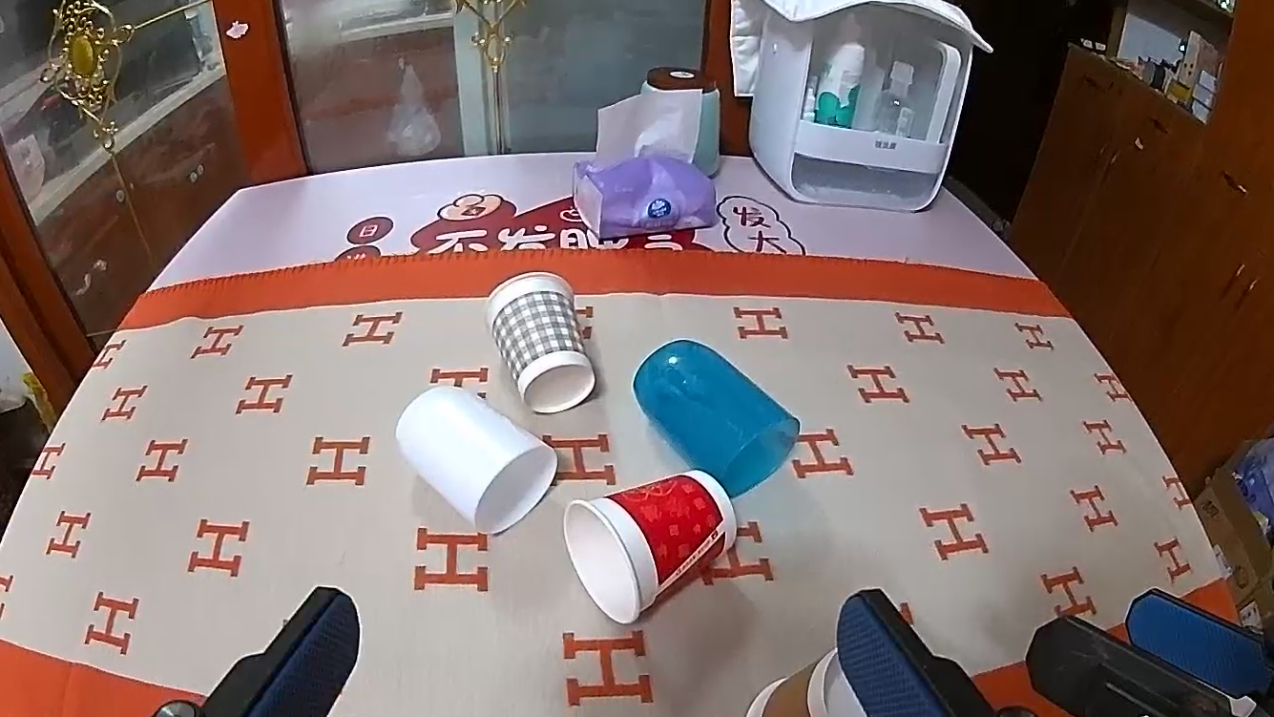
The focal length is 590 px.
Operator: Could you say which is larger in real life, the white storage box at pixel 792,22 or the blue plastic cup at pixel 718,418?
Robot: white storage box
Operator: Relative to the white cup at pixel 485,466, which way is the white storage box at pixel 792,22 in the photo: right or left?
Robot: right
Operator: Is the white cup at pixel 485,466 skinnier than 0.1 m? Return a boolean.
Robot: true
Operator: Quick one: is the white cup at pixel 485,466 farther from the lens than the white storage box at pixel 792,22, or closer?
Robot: closer
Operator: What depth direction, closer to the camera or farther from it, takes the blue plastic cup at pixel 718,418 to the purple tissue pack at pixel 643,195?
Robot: farther
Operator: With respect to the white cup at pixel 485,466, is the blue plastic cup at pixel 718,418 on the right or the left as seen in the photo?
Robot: right
